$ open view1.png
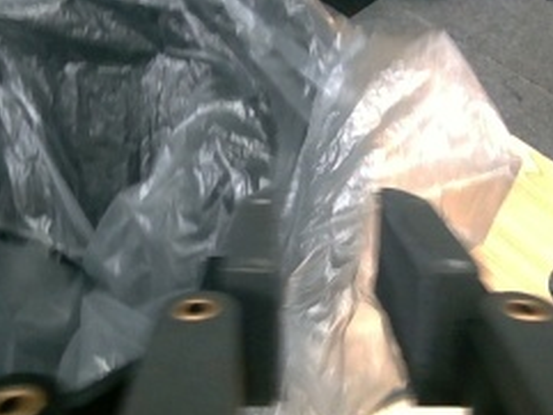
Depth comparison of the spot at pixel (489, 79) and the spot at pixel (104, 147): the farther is the spot at pixel (489, 79).
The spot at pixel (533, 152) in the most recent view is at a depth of 44.4 cm.
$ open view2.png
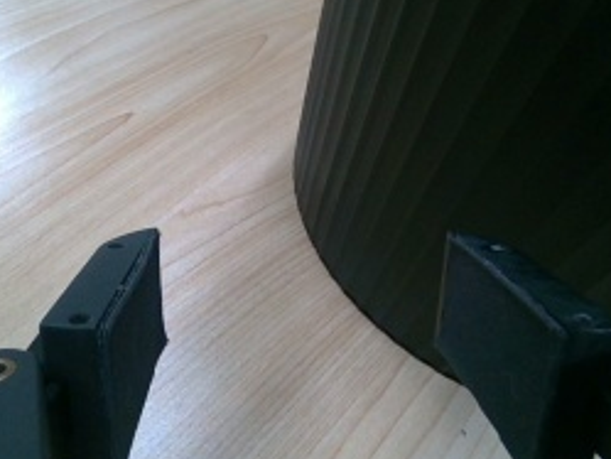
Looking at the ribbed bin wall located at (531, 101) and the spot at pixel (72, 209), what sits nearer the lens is the ribbed bin wall located at (531, 101).
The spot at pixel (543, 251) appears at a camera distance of 13.6 cm.
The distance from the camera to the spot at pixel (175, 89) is 25.2 cm.
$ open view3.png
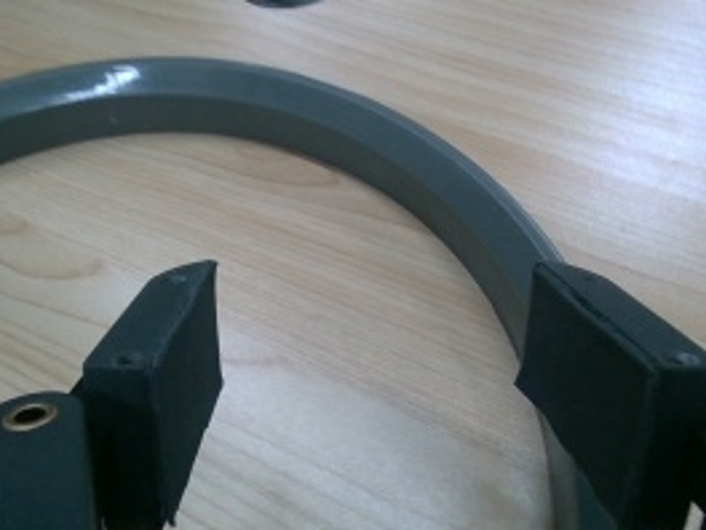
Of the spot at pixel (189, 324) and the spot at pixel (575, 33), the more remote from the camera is the spot at pixel (575, 33).
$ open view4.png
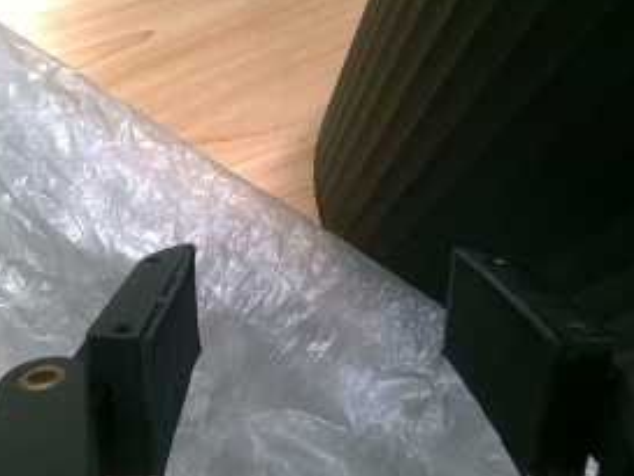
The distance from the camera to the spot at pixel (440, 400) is 12.9 cm.
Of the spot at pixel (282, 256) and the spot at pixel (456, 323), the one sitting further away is the spot at pixel (282, 256).
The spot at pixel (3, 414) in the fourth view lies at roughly 5.5 cm from the camera.
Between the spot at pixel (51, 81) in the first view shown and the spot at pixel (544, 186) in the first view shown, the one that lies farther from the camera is the spot at pixel (544, 186) in the first view shown.
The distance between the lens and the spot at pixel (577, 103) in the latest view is 9.6 cm.
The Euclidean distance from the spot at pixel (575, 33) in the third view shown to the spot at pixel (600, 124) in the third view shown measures 5.2 cm.
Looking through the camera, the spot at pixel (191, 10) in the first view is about 21.1 cm away.
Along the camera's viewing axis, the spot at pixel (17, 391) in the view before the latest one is 14.6 cm out.
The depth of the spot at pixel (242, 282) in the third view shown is 16.5 cm.
